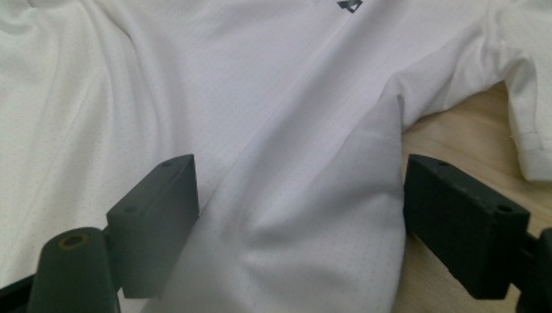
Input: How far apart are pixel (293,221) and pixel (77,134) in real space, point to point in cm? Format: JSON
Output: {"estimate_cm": 12.5}
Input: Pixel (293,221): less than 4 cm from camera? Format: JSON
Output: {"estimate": false}
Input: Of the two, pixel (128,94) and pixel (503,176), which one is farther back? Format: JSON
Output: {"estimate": "pixel (128,94)"}
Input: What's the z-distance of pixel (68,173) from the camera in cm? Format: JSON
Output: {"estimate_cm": 13.8}
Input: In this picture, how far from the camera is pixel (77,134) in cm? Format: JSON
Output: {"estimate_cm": 14.6}
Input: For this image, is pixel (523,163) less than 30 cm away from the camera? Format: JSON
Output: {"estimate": true}
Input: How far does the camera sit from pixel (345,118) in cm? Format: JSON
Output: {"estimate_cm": 14.6}
